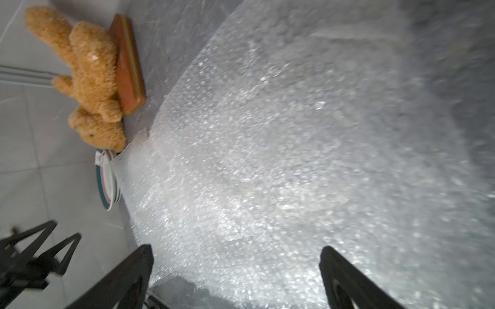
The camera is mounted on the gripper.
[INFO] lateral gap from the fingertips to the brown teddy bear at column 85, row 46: 11.7 inches to the left
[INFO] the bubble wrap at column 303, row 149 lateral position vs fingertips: 2.6 inches to the right
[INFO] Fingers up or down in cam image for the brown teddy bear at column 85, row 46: up
